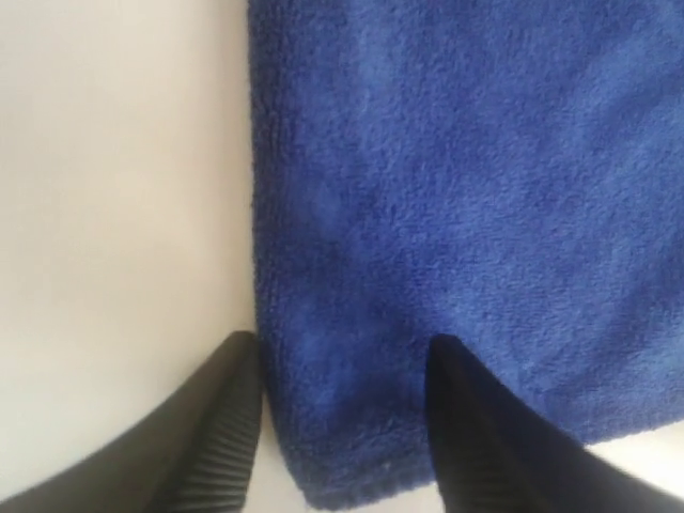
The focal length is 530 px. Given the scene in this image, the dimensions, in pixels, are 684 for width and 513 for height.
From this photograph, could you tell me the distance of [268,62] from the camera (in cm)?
11.4

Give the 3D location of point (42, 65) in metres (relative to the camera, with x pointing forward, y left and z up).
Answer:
(0.106, 0.059, 0.034)

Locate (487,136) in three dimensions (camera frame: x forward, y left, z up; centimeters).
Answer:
(13.2, -3.7, 2.5)

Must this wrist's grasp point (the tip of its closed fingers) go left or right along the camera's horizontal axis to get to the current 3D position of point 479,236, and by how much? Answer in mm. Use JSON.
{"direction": "right", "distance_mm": 34}

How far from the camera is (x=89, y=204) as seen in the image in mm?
112

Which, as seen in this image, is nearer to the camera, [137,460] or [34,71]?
[137,460]

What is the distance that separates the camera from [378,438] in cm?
13.1

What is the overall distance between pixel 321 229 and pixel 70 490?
0.073m

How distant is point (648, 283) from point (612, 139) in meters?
0.043

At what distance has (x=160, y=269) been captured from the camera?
0.117 metres

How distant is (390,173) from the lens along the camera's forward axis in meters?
0.126

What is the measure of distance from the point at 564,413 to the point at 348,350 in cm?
6.8

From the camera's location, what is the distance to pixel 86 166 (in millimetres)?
110

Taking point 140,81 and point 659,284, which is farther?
point 659,284

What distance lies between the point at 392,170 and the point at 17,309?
87mm

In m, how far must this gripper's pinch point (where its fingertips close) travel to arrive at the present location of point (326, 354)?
0.010

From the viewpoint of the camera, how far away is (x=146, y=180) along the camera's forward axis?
0.114m

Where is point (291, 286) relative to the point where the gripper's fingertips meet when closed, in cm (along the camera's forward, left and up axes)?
(0.2, 1.3, 2.2)

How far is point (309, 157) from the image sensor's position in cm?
11.8

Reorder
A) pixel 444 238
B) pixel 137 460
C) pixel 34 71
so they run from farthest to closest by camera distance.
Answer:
pixel 444 238 > pixel 34 71 > pixel 137 460

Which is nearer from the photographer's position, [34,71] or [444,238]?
[34,71]

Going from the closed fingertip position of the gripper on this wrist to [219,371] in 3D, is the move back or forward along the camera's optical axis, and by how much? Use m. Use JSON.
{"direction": "back", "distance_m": 0.024}

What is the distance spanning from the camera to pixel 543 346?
0.146 meters

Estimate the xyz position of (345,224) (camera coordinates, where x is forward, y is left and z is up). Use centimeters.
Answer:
(12.4, -0.1, 0.2)

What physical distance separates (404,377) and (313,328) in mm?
28

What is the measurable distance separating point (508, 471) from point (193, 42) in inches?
3.91

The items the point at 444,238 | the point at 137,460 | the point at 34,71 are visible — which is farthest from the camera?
the point at 444,238
